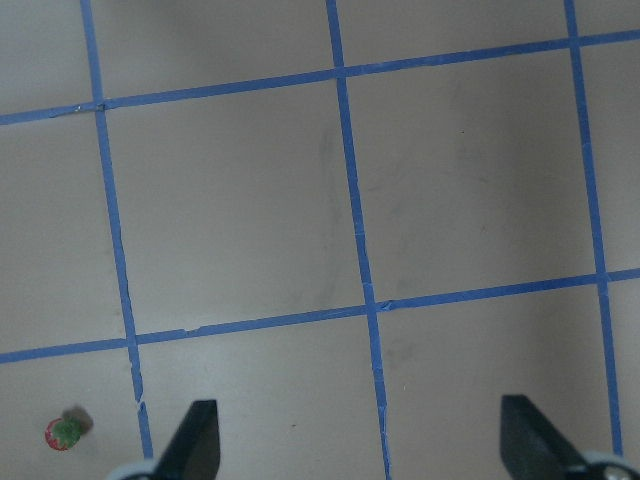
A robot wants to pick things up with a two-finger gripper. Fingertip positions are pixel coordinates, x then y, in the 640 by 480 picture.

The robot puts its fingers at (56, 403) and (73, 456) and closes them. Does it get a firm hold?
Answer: Yes

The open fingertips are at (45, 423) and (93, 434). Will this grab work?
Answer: Yes

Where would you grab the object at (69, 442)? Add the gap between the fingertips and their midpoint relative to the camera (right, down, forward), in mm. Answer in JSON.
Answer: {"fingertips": [[52, 408], [86, 447]], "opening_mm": 53, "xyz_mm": [-254, 188, 466]}

